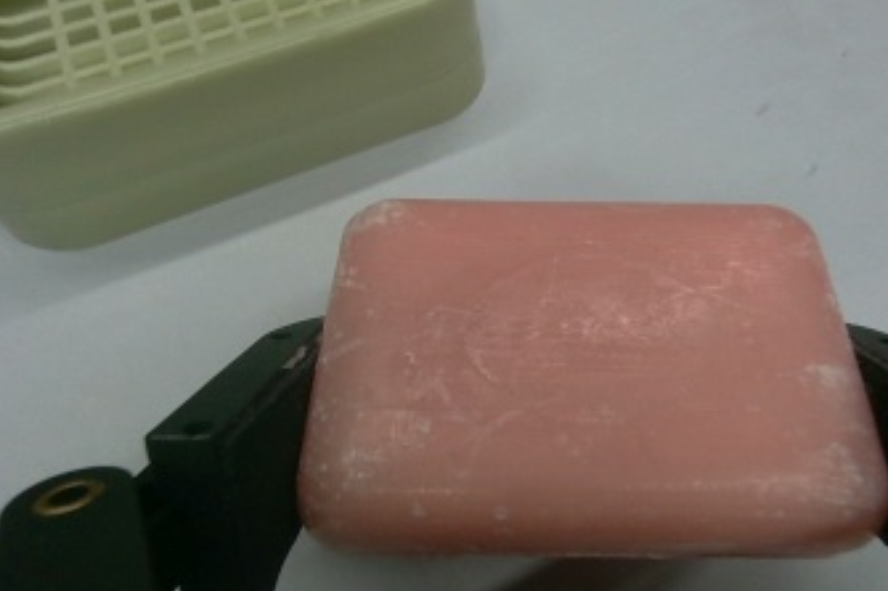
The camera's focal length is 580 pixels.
Which side should I shove the pale green soap dish at pixel [144, 104] from, right or left, so it slides out of the frame across the closer side edge?
Answer:
Right.
A person stands in front of the camera, facing it. Which of their hands, right or left, is nearer to the pale green soap dish at pixel [144, 104]?
Answer:
Right.
